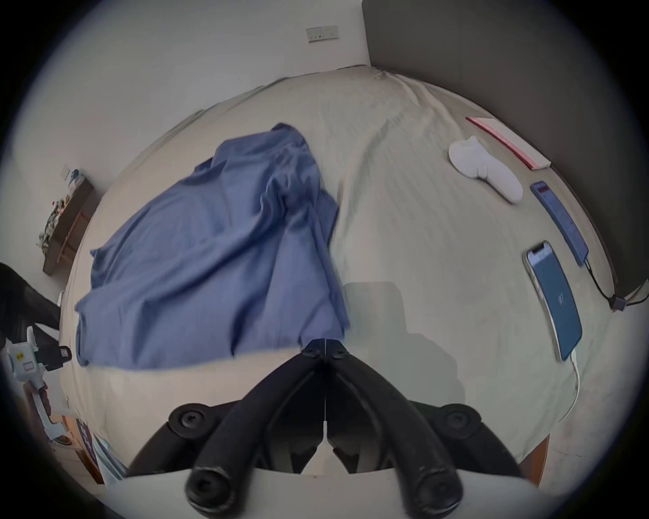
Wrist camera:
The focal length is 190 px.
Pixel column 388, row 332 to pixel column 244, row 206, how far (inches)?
8.1
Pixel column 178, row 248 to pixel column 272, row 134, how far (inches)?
9.3
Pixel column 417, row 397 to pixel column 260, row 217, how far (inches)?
8.5
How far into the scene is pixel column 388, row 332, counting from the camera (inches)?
5.5
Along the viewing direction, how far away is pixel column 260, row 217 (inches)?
7.4
